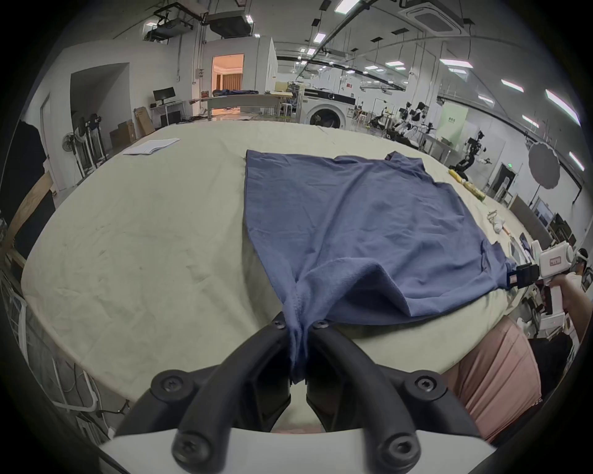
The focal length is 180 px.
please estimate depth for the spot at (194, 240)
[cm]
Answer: ~19.7 centimetres
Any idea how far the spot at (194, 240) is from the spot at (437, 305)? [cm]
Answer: ~29.0 centimetres
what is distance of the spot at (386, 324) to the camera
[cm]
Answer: ~12.5 centimetres
